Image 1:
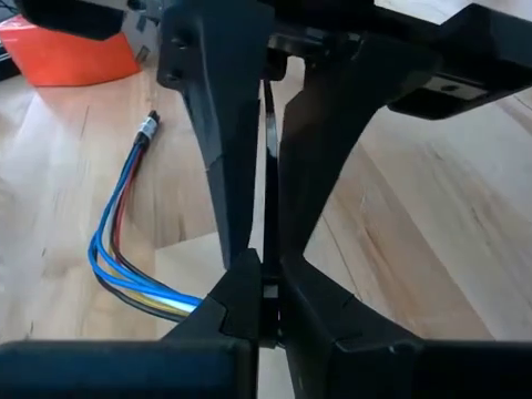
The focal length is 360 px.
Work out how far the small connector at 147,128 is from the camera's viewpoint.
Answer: around 0.267 m
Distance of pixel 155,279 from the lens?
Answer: around 0.183 m
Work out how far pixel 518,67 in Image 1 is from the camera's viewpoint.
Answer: around 0.124 m
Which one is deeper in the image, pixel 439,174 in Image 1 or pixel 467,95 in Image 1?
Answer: pixel 439,174 in Image 1
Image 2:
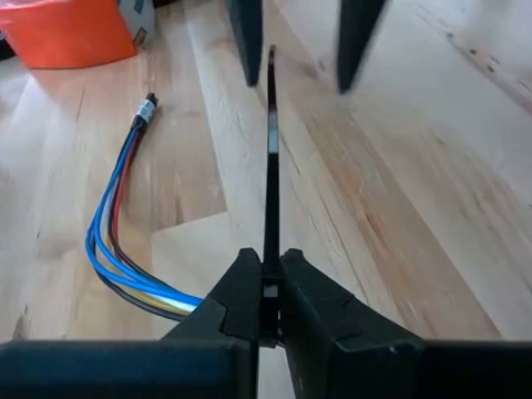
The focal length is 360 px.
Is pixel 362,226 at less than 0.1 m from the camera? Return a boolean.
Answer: false
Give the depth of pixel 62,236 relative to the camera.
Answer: around 0.203 m
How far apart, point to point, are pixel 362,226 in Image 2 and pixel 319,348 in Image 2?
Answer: around 0.116 m
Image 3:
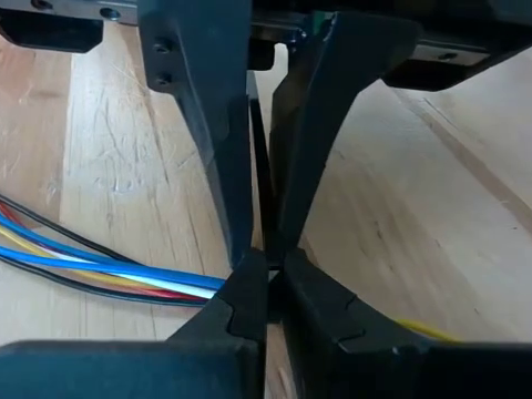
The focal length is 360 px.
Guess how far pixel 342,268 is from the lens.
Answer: around 0.124 m
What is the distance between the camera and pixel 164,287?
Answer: around 0.111 m
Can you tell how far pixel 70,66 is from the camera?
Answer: around 0.209 m
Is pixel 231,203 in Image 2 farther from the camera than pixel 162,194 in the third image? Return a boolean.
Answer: true
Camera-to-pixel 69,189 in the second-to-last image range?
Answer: around 0.230 m
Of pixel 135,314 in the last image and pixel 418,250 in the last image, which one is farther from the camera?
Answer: pixel 418,250 in the last image
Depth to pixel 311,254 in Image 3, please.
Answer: around 0.127 m
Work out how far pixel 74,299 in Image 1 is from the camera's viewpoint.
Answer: around 0.184 m
